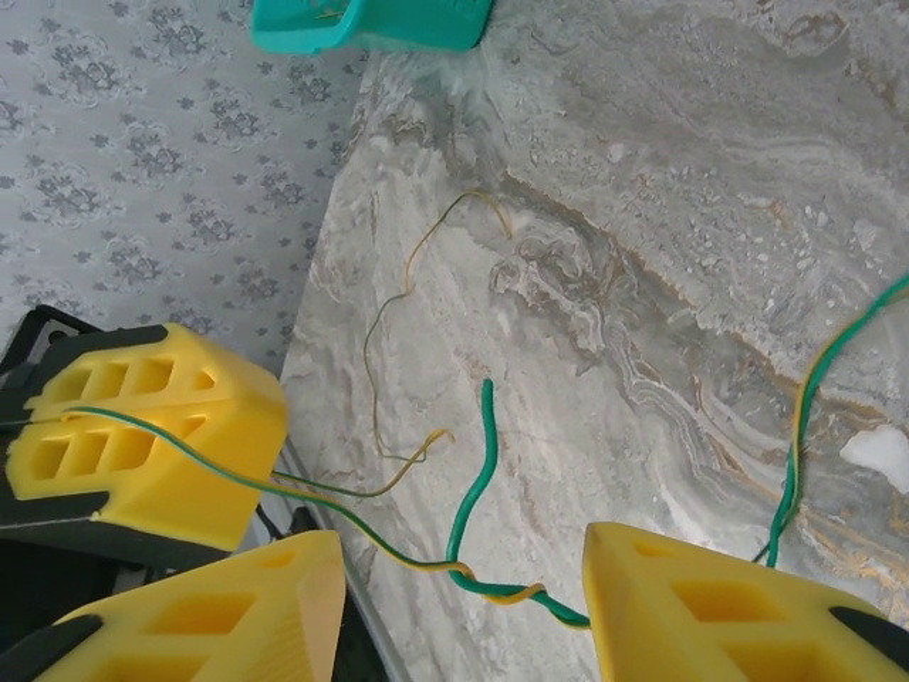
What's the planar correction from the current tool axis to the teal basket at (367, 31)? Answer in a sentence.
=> To point right at the teal basket, I need to shift 5.4 cm left and 9.9 cm up.
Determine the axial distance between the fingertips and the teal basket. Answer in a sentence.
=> Along the tool axis, the teal basket sits beyond the tool tip by 31.1 cm.
